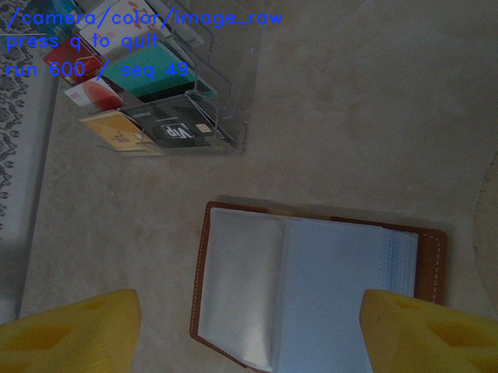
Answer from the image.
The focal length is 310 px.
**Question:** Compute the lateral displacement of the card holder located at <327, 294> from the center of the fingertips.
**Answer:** 0.041 m to the right.

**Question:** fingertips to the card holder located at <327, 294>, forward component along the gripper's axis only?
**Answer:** 0.052 m.

